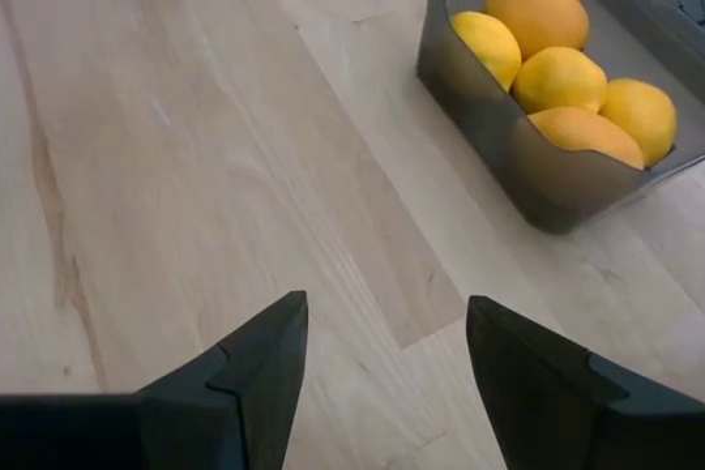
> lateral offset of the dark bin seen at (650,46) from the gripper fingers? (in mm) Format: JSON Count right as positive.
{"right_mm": 256}
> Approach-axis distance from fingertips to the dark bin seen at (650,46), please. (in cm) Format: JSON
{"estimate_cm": 31.7}
